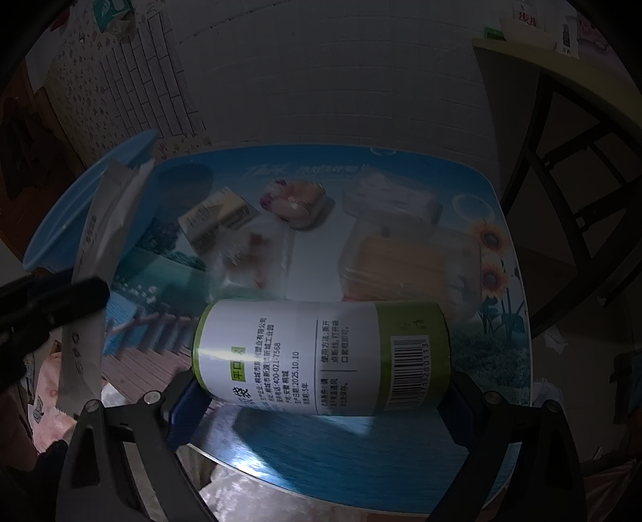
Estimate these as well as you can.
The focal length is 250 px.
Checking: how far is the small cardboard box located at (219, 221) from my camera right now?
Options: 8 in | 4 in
8 in
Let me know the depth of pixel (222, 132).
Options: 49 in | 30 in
30 in
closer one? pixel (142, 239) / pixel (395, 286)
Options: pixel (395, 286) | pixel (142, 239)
pixel (395, 286)
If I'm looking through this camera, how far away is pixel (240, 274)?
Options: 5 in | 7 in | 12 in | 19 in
7 in
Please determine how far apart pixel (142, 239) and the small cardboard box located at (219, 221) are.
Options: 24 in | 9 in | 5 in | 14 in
5 in
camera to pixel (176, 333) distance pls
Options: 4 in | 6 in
6 in
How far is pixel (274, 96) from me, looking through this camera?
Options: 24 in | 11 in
24 in
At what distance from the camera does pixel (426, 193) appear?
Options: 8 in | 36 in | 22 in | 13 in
8 in
